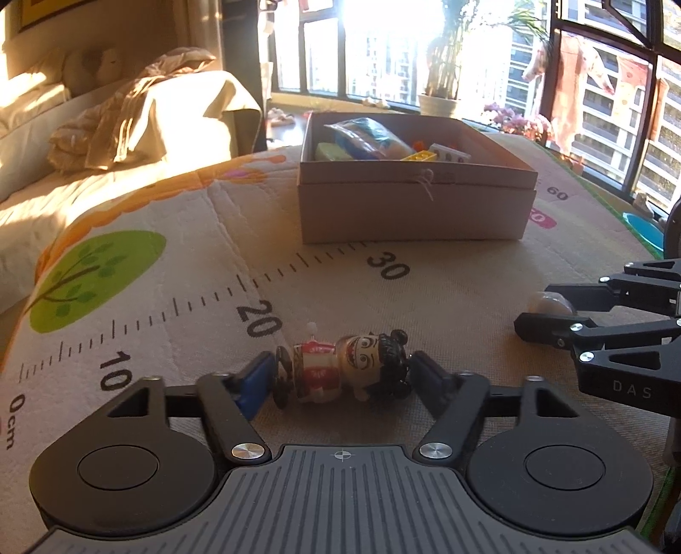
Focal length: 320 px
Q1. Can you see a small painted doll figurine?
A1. yes

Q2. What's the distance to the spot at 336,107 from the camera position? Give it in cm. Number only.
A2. 279.9

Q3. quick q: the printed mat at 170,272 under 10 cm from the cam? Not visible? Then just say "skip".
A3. no

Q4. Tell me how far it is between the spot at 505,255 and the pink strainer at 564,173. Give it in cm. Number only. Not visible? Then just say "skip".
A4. skip

